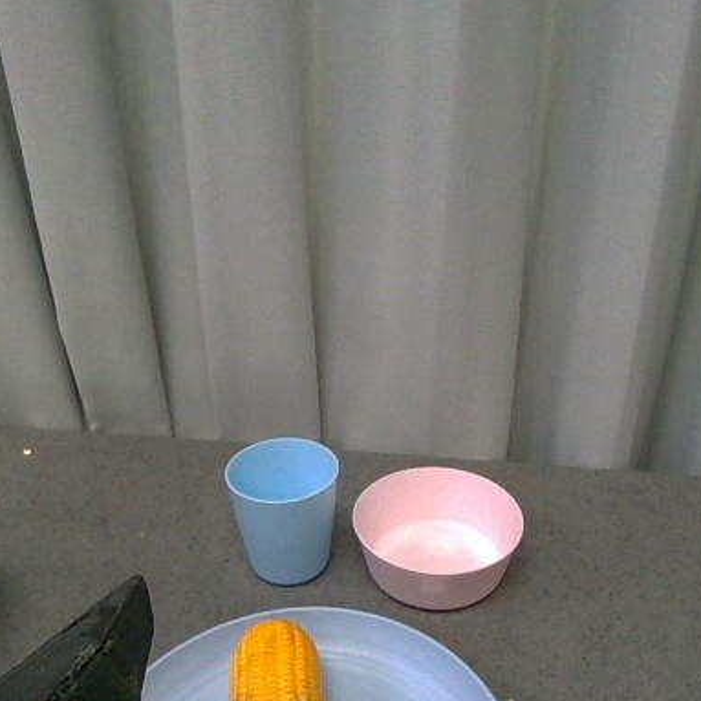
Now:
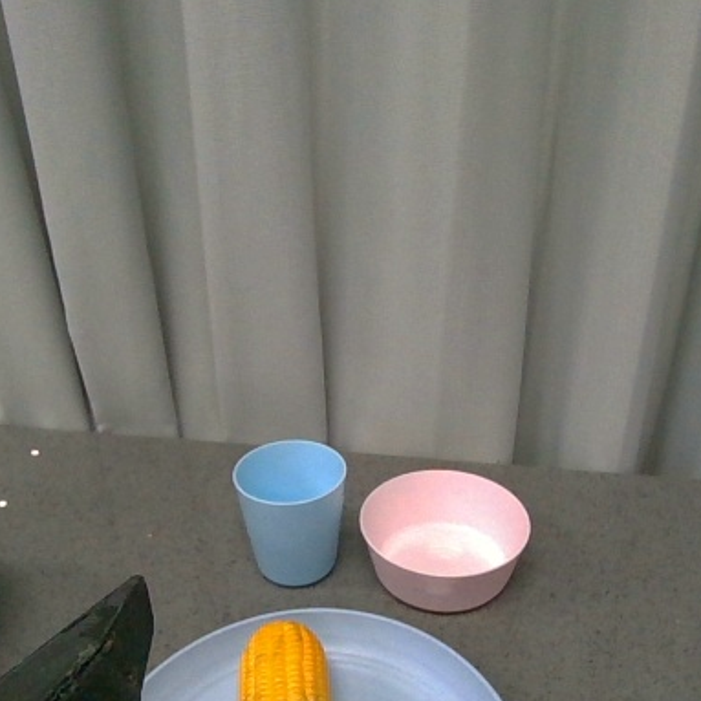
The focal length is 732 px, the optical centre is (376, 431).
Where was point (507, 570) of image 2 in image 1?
[501, 567]
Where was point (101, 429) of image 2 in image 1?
[94, 427]
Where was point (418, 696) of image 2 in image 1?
[411, 694]
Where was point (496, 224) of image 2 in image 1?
[489, 219]
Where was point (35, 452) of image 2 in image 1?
[28, 452]
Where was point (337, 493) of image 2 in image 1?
[330, 491]
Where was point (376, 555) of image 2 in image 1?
[369, 553]
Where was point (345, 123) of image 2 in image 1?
[335, 119]
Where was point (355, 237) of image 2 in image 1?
[347, 233]
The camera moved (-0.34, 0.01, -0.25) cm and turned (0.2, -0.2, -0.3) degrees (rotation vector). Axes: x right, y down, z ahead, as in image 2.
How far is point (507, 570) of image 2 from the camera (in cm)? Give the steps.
In image 1: (501, 567)
Lens distortion: small
Without the rotation = (501, 567) rotated by (-0.2, 0.2, 0.3) degrees = (503, 570)
Disparity in x = 503 − 507 = -4 px, too small to triangulate
Estimated depth ≈ 48.4 cm
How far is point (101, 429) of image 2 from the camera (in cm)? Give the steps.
In image 1: (94, 427)
Lens distortion: small
Without the rotation = (94, 427) rotated by (-0.2, 0.2, 0.3) degrees = (97, 428)
Disparity in x = 97 − 101 = -4 px, too small to triangulate
Estimated depth ≈ 70.2 cm
